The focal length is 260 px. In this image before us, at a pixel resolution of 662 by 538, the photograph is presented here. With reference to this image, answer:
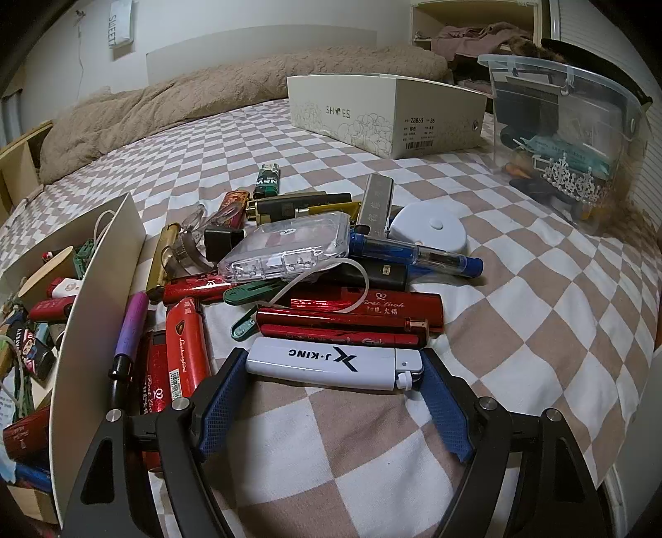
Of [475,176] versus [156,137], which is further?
[156,137]

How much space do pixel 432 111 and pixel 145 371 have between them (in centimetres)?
41.2

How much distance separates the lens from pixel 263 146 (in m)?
0.367

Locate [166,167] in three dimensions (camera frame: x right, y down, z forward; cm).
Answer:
(-29.0, -20.3, 34.0)

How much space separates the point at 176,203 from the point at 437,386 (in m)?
0.291

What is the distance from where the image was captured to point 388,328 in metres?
0.112

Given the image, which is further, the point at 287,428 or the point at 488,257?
the point at 488,257

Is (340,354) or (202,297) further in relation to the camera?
(202,297)

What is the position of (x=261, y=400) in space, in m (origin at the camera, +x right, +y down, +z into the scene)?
(-0.031, 0.050, 0.100)

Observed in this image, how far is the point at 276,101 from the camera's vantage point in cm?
73.2

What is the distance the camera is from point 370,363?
100 millimetres

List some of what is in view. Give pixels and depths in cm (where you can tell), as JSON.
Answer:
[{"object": "clear bin", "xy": [567, 133]}, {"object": "white J-KING lighter", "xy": [331, 364], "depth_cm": 10.1}, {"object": "shoe box", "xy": [385, 108], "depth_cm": 26.0}, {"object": "cardboard container", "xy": [99, 298]}, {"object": "clear case", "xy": [290, 248]}]

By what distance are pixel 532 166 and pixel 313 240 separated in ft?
1.127

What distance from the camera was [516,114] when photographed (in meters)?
0.230

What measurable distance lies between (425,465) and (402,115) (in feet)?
1.122

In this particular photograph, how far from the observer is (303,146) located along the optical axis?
352 mm

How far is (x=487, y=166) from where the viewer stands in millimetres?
325

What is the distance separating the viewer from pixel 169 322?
0.399 ft
